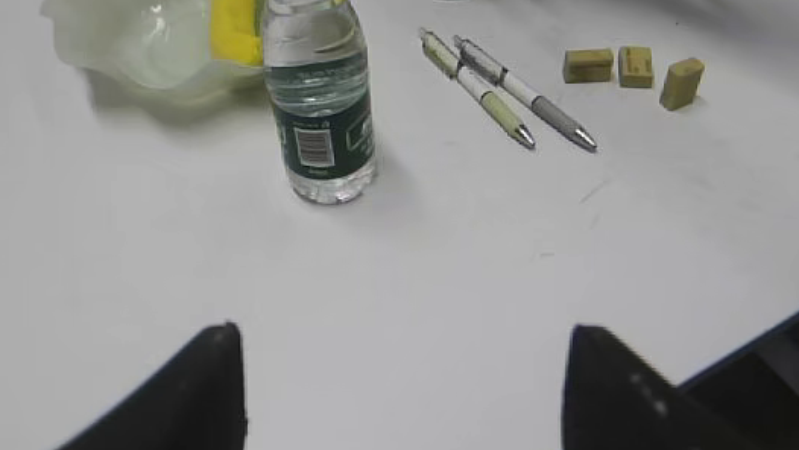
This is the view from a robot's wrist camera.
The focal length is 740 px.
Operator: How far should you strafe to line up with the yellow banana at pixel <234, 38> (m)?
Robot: Something like 0.110 m to the left.
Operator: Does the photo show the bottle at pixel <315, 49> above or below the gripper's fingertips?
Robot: In the photo, the bottle at pixel <315, 49> is above the gripper's fingertips.
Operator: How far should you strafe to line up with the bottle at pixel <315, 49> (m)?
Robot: Something like 0.041 m to the left.
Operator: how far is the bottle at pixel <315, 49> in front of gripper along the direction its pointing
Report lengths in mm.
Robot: That'd be 285 mm.
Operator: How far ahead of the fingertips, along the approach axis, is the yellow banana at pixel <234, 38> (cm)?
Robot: Around 42.3 cm forward.
